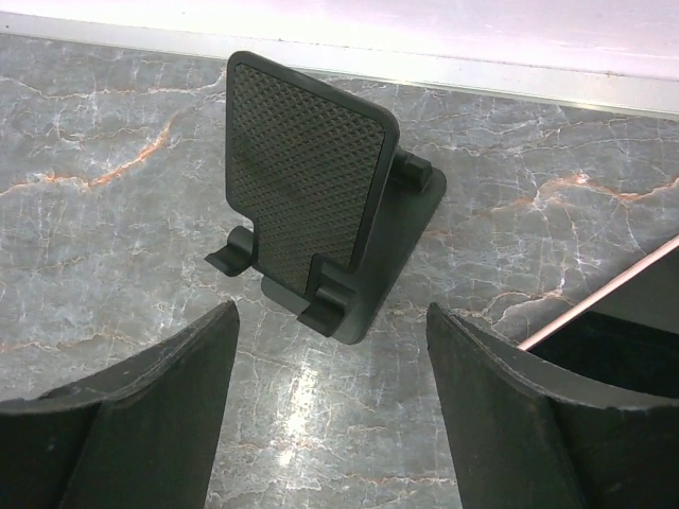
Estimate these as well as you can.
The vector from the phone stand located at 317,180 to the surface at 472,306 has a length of 0.126 m.
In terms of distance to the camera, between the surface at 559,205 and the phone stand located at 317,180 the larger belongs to the surface at 559,205.
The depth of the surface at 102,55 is 0.337 m.
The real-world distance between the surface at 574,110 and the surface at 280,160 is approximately 0.186 m.
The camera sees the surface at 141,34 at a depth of 0.341 m.
